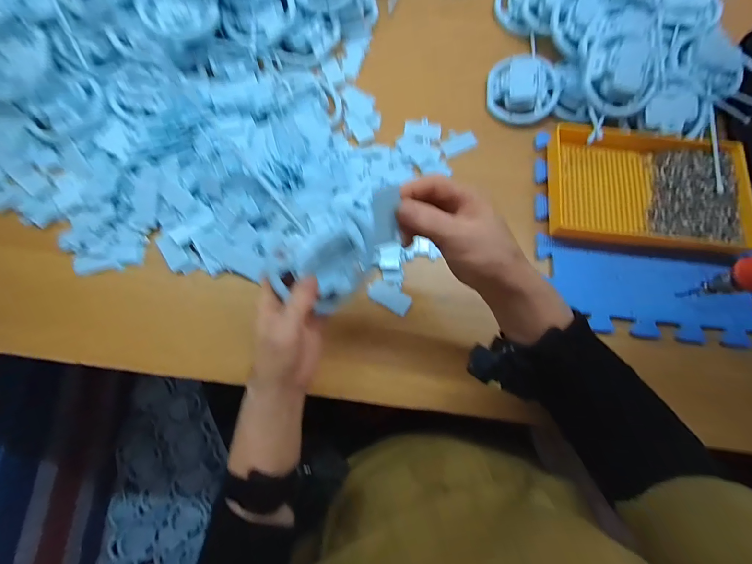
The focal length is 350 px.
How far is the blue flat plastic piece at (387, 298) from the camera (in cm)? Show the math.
Endpoints: (370, 283), (410, 308)
Real size: about 5.8 cm
Apparent size = sqrt((410 - 370)^2 + (308 - 283)^2) = 47 px
Depth = focal length * real size / apparent size = 350 * 5.8 / 47 = 43.2 cm
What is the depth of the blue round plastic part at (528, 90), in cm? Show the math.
Endpoints: (486, 90), (561, 90)
Real size: about 10.8 cm
Apparent size = 561 - 486 = 75 px
Depth = focal length * real size / apparent size = 350 * 10.8 / 75 = 50.4 cm
